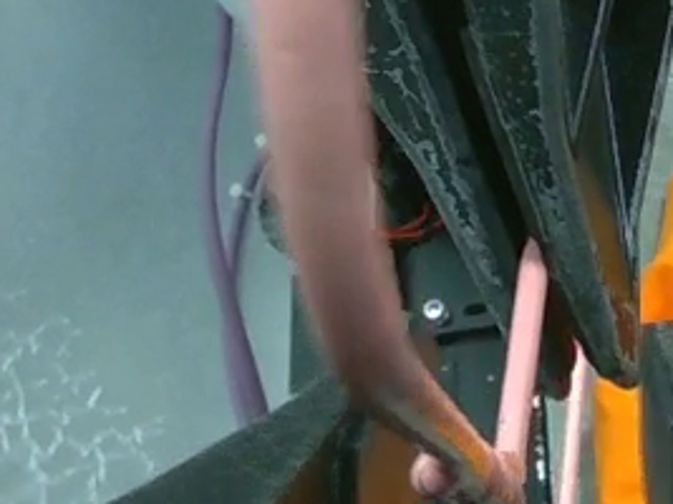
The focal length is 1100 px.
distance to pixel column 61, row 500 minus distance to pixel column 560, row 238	423 mm
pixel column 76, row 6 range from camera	749 mm
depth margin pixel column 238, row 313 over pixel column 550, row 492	107 mm
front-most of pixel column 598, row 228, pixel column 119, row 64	Pixel column 598, row 228
